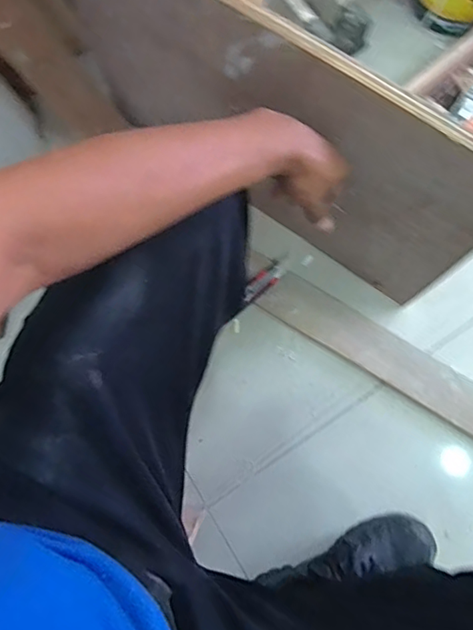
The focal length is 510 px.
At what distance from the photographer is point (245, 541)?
0.782 m

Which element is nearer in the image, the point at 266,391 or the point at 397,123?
the point at 397,123

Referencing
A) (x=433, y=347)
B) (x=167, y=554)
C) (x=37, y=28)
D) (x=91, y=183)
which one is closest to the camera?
(x=91, y=183)

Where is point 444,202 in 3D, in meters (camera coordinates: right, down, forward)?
(0.221, -0.120, 0.530)

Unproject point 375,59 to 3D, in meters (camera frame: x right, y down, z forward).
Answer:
(0.279, -0.514, 0.975)

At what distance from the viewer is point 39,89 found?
2.537 feet

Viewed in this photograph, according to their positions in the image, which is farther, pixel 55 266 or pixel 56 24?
pixel 56 24

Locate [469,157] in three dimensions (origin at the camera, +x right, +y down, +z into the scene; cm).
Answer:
(21.3, -14.3, 45.0)

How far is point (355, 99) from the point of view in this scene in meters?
0.482

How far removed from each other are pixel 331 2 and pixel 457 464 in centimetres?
79.7

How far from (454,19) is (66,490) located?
965 mm

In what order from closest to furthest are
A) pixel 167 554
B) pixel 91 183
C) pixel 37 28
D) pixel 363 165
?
pixel 91 183
pixel 167 554
pixel 363 165
pixel 37 28

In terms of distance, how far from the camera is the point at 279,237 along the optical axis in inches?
33.36

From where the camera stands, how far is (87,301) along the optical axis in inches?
16.27

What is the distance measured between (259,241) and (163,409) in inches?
17.84

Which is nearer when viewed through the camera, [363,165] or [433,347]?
[363,165]

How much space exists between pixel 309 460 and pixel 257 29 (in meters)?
0.613

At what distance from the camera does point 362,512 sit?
80.6 cm

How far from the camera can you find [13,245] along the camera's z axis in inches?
11.40

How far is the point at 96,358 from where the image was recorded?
1.351 feet

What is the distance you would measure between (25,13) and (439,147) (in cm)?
58.4

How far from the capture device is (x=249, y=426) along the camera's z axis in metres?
0.823

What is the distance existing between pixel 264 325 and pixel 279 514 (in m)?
0.281
